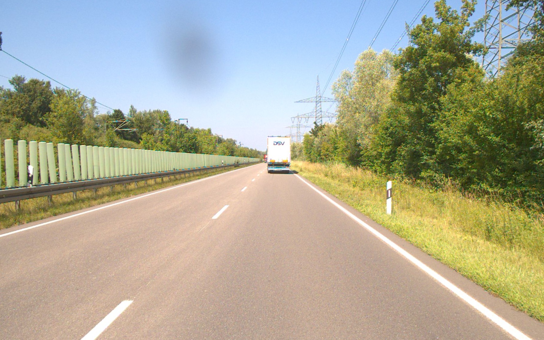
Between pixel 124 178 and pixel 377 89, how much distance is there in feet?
87.5

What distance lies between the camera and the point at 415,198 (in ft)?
55.1

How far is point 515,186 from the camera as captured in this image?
16.3 m

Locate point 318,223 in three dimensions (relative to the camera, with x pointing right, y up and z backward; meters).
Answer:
(1.14, -1.26, -12.70)

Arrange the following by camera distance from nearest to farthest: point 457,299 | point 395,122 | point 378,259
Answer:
point 457,299 < point 378,259 < point 395,122

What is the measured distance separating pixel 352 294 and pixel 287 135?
163ft

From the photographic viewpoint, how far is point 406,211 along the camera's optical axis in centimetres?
1587

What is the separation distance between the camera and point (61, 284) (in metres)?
6.49

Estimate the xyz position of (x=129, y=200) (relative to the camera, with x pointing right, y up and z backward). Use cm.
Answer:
(-532, -109, -1956)

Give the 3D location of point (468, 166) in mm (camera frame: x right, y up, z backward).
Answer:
(7915, 137, -20658)

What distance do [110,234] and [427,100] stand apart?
18225mm

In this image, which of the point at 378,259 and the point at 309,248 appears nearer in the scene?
the point at 378,259

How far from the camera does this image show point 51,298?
593 centimetres

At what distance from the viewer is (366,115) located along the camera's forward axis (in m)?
43.5

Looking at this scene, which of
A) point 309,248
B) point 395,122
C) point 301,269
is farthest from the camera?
point 395,122

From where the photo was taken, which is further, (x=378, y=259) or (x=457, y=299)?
(x=378, y=259)

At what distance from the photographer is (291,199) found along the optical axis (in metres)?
20.5

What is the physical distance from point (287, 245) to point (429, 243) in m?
2.54

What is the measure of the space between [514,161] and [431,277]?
37.4ft

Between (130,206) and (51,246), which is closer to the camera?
(51,246)

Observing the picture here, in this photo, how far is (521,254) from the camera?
28.8 ft

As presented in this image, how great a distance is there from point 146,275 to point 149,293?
1.03m

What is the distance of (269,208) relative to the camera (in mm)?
16785
